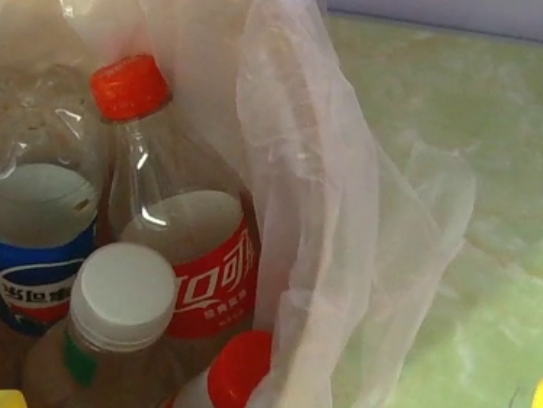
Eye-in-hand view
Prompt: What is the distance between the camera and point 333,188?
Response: 5.2 inches

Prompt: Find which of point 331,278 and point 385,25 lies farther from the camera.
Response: point 385,25

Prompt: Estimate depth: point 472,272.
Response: 16.1 inches

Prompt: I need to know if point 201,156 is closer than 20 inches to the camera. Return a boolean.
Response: true

